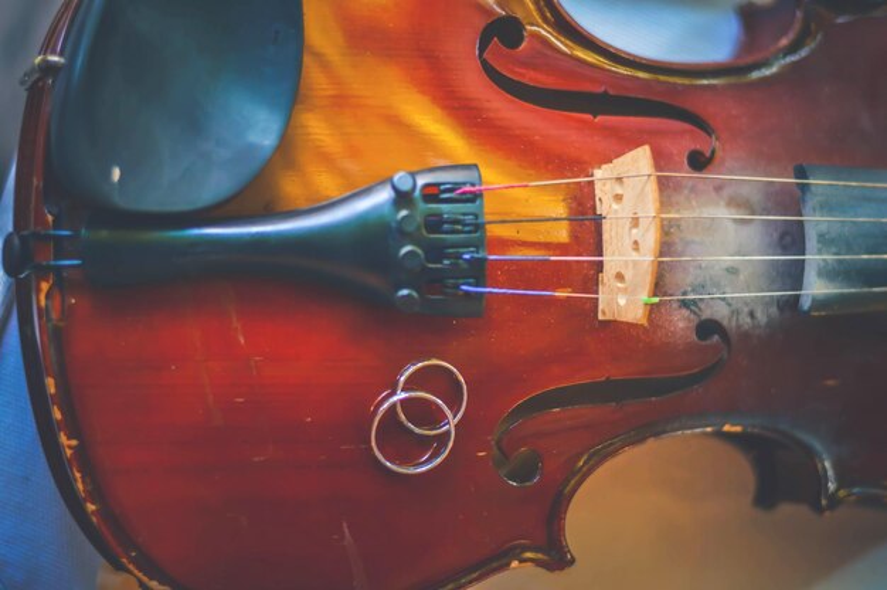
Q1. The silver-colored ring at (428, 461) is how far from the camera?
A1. About 0.257m

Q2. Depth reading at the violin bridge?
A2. About 0.269m

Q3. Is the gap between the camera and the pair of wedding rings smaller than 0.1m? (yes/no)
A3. No

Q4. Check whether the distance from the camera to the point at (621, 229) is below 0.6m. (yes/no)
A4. Yes

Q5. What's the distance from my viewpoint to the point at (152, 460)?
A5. About 0.245m

